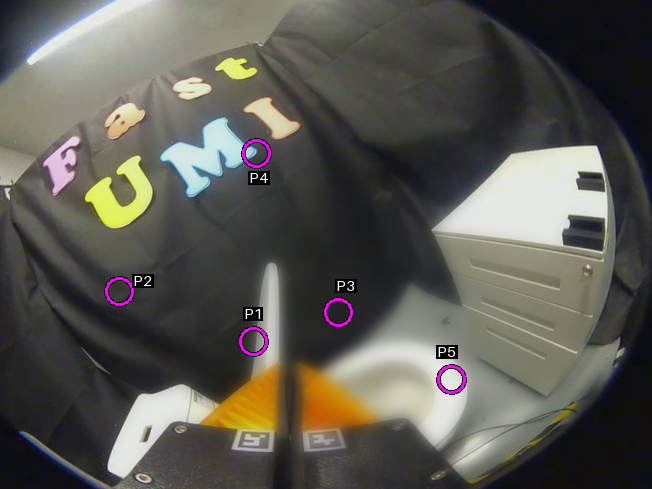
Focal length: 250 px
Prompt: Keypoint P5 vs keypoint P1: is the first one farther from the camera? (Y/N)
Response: N

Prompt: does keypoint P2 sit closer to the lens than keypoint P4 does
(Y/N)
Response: Y

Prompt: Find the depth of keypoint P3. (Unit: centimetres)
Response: I'd say 114.7 centimetres.

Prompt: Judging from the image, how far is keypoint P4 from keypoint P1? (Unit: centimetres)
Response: That's roughly 99.2 centimetres.

